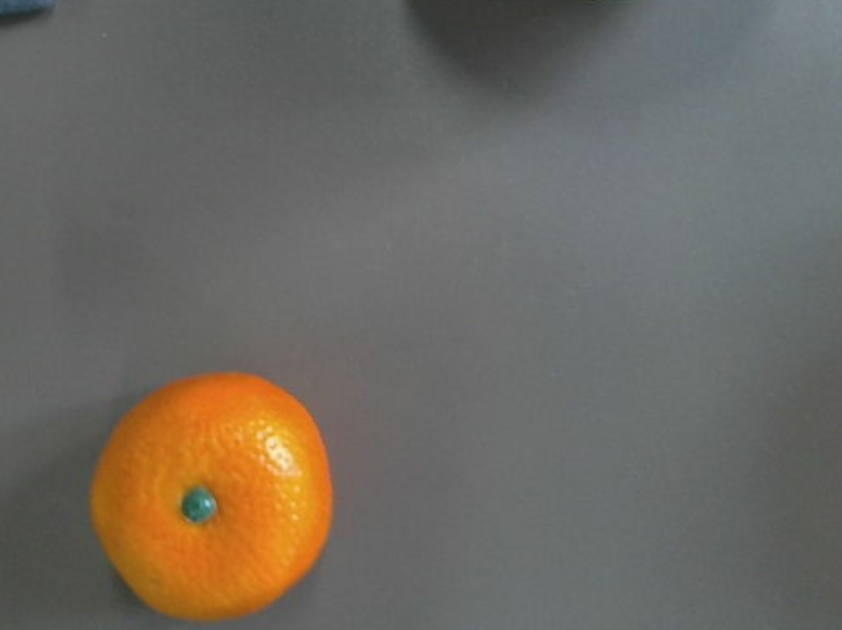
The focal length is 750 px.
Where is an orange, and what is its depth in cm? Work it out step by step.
Pixel: (210, 499)
Endpoints: (93, 516), (329, 477)
Span in the image = sqrt((329 - 93)^2 + (516 - 477)^2) = 239 px
True span ≈ 6.9 cm
Depth = focal length * true span / span in the image = 750 * 6.9 / 239 = 21.7 cm
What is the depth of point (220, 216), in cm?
27.4
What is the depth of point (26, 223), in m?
0.28
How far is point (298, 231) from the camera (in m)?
0.27
